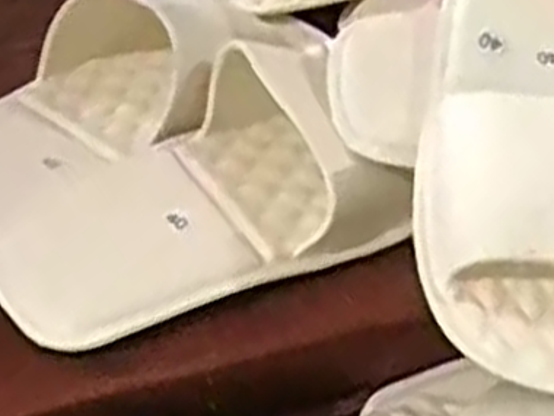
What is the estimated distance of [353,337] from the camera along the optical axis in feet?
1.66

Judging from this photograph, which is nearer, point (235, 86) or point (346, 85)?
point (346, 85)

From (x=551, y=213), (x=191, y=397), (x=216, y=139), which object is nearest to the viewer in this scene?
(x=551, y=213)

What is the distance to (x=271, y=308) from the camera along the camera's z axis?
48.7cm

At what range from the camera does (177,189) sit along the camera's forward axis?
50.8 cm

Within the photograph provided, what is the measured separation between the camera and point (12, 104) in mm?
571

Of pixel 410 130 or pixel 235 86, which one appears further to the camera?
pixel 235 86

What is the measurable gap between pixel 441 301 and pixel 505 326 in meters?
0.03

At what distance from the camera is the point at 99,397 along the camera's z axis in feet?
1.48

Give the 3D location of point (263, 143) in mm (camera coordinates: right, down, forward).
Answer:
(-7, -31, 545)

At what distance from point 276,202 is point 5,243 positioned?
0.12 m

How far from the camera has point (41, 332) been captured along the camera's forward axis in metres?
0.44

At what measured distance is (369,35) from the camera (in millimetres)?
511

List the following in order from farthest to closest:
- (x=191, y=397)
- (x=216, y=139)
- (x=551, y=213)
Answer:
(x=216, y=139)
(x=191, y=397)
(x=551, y=213)

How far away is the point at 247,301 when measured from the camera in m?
0.48

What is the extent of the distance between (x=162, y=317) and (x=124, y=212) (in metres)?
0.06

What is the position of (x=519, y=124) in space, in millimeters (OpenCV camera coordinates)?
(95, -32, 441)

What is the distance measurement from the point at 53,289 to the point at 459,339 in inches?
6.53

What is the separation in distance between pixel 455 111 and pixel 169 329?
5.87 inches

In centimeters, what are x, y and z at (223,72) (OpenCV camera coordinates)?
(-2.6, -6.6, 53.8)

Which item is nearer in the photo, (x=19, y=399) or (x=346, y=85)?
(x=19, y=399)

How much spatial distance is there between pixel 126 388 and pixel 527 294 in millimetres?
166

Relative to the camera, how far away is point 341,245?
0.50 metres
